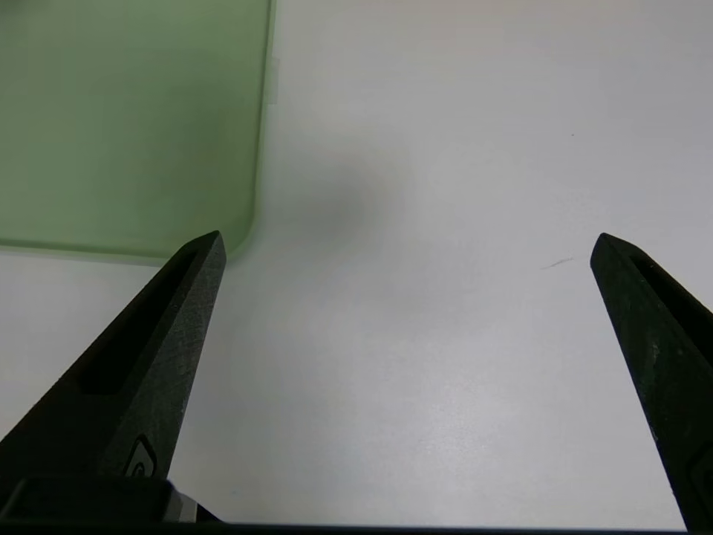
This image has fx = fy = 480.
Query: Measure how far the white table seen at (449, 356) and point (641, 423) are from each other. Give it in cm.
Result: 13.4
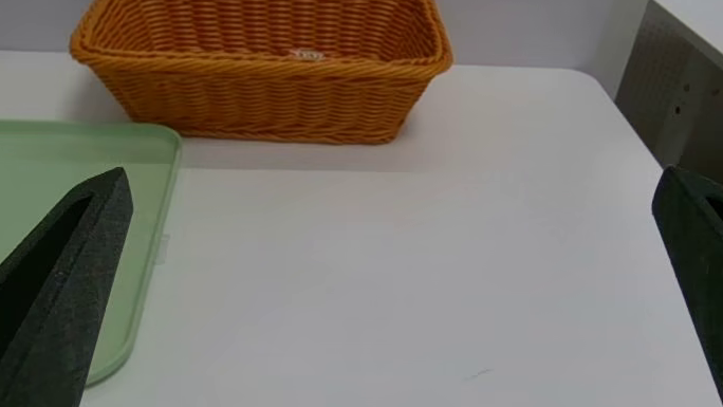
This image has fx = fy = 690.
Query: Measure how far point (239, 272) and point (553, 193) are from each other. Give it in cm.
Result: 25.4
